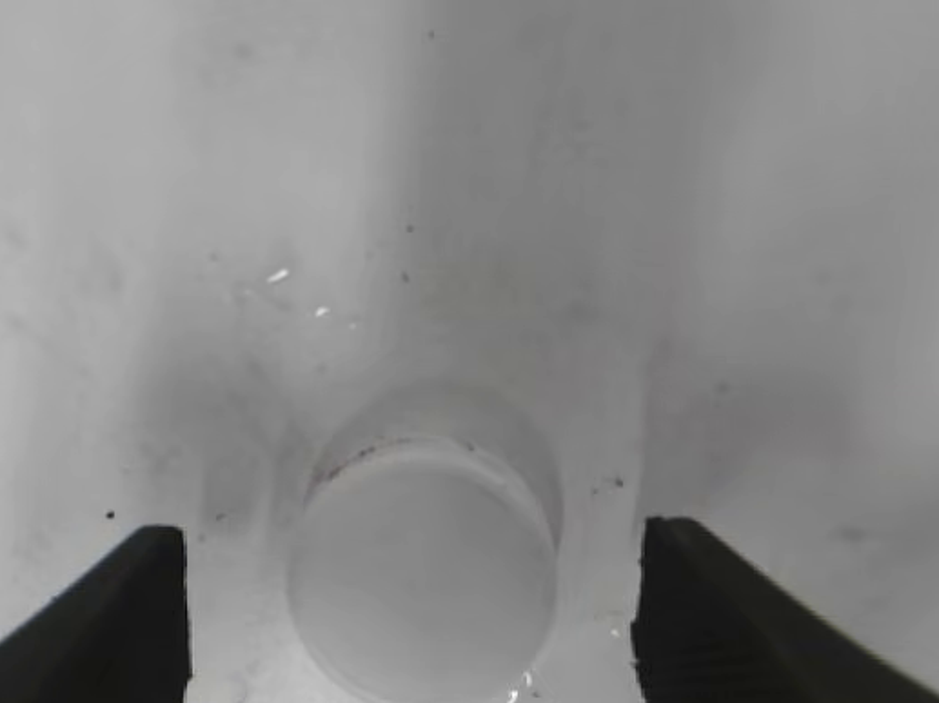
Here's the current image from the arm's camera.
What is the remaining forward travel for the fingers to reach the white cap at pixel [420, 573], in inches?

0.5 inches.

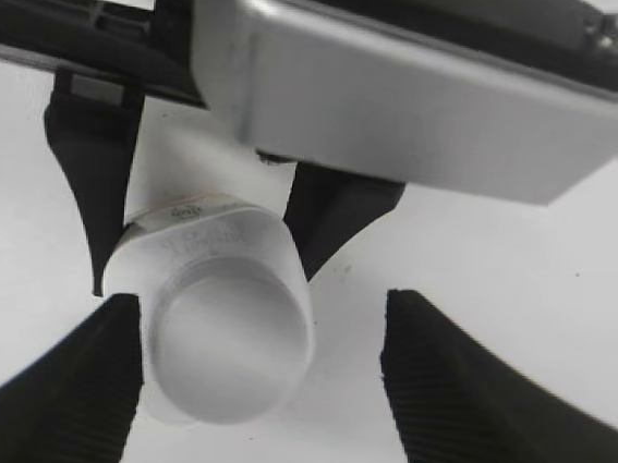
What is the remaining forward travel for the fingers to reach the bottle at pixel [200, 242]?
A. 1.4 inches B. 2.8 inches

A

